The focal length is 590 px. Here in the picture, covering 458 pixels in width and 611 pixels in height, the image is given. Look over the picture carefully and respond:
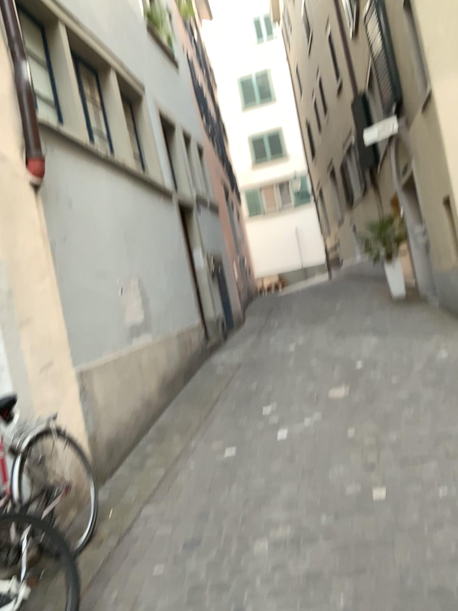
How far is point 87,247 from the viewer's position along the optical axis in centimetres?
474

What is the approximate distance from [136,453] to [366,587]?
8.76ft

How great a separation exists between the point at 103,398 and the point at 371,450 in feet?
6.66

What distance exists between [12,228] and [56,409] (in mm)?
1134

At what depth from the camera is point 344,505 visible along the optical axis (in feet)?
10.3

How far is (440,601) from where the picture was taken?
87.3 inches

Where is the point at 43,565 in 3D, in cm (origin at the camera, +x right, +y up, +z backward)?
(-92, -129, -293)

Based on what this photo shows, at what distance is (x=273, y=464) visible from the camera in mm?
3946

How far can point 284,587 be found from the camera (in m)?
2.50

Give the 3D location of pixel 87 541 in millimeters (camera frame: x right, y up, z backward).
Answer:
(-771, -1280, -3209)

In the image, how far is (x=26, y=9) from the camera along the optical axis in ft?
14.5

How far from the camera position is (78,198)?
4.73 meters

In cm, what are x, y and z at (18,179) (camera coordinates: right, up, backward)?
(-130, 78, -365)

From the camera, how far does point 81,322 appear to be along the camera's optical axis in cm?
437

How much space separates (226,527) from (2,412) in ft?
4.34

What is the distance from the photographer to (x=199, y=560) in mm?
2869

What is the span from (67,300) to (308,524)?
2.29 metres
